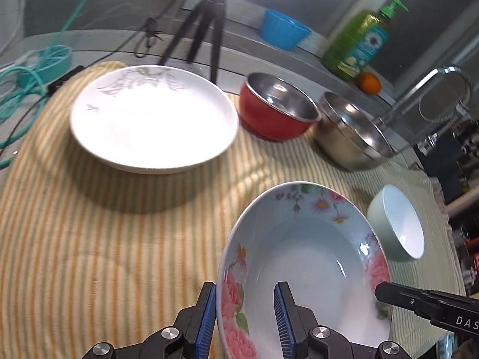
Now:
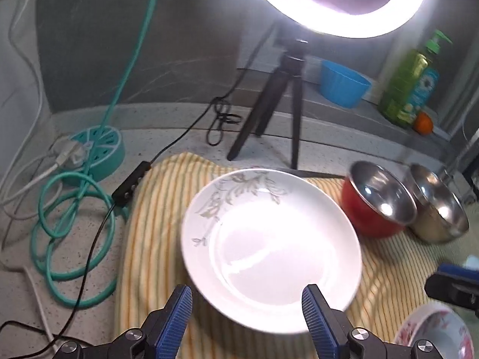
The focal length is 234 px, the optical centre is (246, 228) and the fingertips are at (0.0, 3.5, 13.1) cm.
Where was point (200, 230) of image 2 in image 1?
[97, 101]
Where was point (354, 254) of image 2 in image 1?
[229, 131]
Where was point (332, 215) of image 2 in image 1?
[219, 104]
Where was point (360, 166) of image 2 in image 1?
[259, 76]
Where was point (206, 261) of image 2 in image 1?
[94, 121]
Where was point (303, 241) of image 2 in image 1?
[187, 123]
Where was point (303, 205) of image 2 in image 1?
[196, 97]
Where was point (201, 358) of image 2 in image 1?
[59, 196]
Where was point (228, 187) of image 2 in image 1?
[133, 76]
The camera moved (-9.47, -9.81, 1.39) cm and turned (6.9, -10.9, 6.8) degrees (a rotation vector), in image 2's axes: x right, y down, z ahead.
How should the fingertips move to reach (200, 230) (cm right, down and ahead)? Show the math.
Match in image 1: (97, 101)
Lens distortion: too large to triangulate
Depth by eye: about 21.9 cm
Right of the camera = (x - centre x) * depth / focal length = (200 - 246) * 21.9 / 234 = -4.3 cm
Down from the camera = (y - centre y) * depth / focal length = (230 - 228) * 21.9 / 234 = 0.2 cm
Offset = (right, down, depth) - fingertips = (-4.3, 0.2, 21.9) - (0.0, 3.5, 13.1) = (-4.3, -3.3, 8.8) cm
Between the fingers? no
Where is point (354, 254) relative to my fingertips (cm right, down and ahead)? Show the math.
Match in image 1: (229, 131)
Lens distortion: too large to triangulate
Depth by eye: about 22.2 cm
Right of the camera: about 11.1 cm
Down from the camera: about 2.8 cm
Offset = (right, down, depth) - fingertips = (11.1, 2.8, 22.2) - (0.0, 3.5, 13.1) = (11.1, -0.7, 9.1) cm
Between the fingers? no
